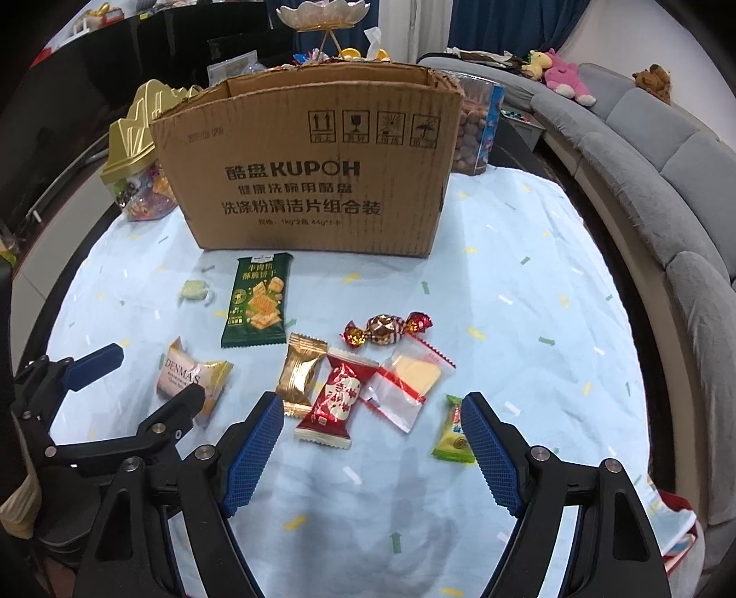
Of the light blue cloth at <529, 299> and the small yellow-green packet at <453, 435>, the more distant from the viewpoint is the light blue cloth.
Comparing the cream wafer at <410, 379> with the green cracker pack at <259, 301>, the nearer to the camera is the cream wafer.
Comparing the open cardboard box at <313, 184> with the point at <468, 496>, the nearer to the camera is the point at <468, 496>.
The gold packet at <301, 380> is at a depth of 18.1 cm.
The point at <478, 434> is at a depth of 9.6 cm.
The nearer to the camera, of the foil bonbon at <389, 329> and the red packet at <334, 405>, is the red packet.
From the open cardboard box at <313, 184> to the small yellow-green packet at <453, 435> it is 19.3 cm.
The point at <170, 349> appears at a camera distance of 16.8 cm.
